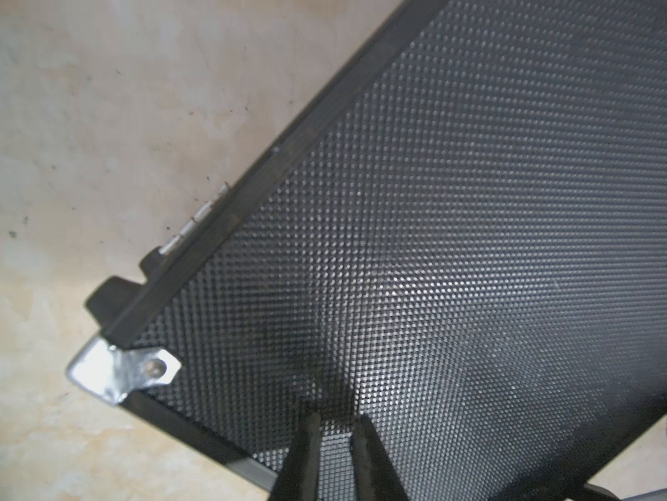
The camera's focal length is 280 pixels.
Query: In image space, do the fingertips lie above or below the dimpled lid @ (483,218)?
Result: below
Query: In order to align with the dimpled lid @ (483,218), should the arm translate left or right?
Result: right
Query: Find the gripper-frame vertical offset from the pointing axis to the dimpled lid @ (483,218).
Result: up 6.1 centimeters
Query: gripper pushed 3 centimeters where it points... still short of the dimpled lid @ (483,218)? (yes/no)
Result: no
